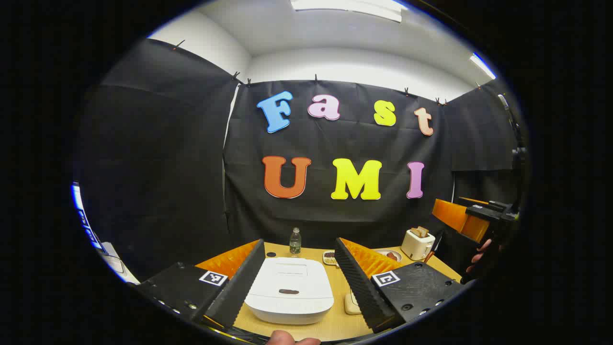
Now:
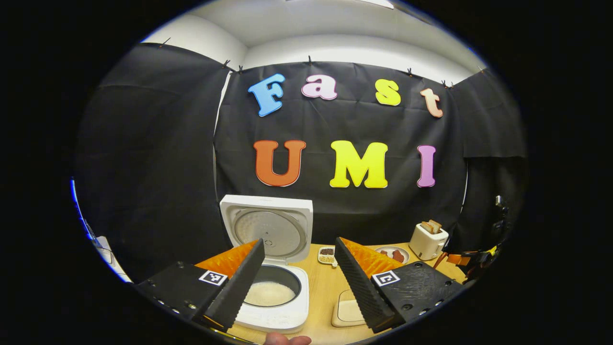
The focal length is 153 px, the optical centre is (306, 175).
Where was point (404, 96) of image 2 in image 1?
[399, 116]
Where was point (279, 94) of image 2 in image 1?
[287, 112]
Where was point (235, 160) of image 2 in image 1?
[244, 172]
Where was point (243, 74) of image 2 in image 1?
[251, 88]
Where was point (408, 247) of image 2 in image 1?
[400, 250]
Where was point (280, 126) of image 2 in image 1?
[287, 143]
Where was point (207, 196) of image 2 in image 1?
[215, 206]
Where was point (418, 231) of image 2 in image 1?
[408, 235]
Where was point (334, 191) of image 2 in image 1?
[334, 203]
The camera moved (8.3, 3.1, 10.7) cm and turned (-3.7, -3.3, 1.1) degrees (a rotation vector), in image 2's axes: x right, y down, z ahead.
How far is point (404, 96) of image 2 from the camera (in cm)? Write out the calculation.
Same point in image 1: (399, 116)
Lens distortion: too large to triangulate
Depth ≈ 74.1 cm
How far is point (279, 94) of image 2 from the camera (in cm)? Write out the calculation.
Same point in image 1: (287, 112)
Lens distortion: too large to triangulate
Depth ≈ 84.9 cm
